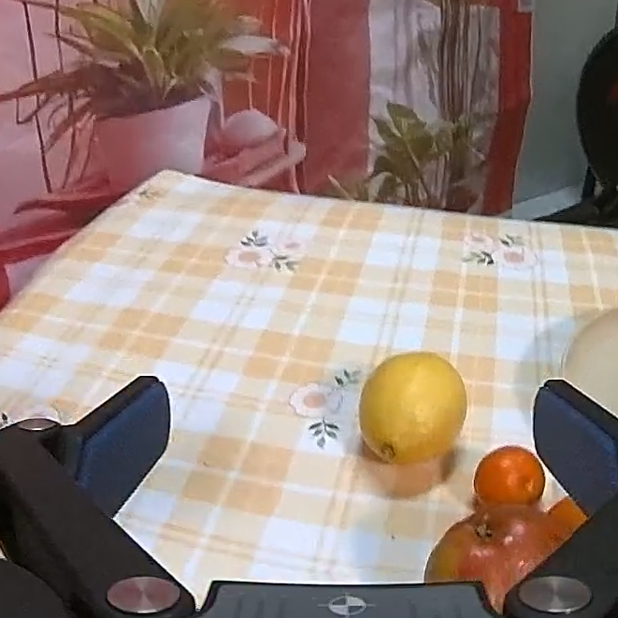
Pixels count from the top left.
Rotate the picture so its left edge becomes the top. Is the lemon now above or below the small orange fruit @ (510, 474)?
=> above
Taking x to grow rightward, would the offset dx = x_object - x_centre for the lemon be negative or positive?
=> positive
